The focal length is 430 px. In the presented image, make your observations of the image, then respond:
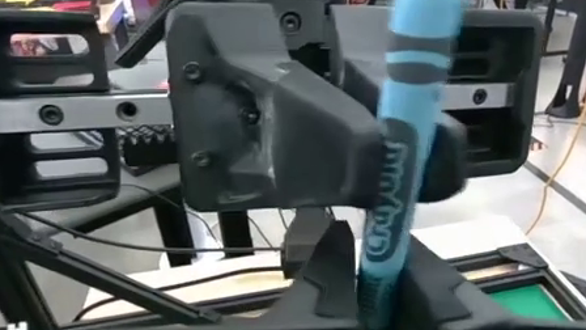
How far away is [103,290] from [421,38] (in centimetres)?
55.1

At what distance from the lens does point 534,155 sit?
266.5 centimetres

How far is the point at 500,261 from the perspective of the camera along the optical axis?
681 mm

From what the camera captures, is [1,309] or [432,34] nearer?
[432,34]

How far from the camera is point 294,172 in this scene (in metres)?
0.106

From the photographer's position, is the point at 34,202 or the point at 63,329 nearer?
the point at 34,202

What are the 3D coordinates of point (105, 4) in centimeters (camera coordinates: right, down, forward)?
(-94.0, -80.7, 222.3)

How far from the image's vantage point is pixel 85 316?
65.3 centimetres

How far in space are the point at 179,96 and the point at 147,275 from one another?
659mm

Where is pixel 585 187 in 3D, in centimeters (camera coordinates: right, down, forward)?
(169.8, 13.2, 229.9)

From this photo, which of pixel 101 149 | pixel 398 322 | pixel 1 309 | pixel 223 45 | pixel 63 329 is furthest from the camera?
pixel 63 329

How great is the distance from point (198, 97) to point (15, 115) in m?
0.055

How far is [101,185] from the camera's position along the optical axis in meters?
0.152

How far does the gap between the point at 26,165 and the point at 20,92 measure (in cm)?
2.4

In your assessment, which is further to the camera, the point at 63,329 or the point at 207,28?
the point at 63,329

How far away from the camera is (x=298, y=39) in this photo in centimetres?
17.3

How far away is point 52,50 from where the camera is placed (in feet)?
0.467

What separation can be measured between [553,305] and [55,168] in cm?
69.5

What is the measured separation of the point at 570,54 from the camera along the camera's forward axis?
3020mm

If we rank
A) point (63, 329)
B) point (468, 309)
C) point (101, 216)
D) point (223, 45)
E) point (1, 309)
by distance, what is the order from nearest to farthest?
point (468, 309) < point (223, 45) < point (1, 309) < point (63, 329) < point (101, 216)

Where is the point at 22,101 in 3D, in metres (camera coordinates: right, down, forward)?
(-0.081, -0.019, 0.134)

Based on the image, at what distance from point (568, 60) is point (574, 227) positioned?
5.444 ft

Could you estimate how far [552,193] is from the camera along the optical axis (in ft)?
7.500
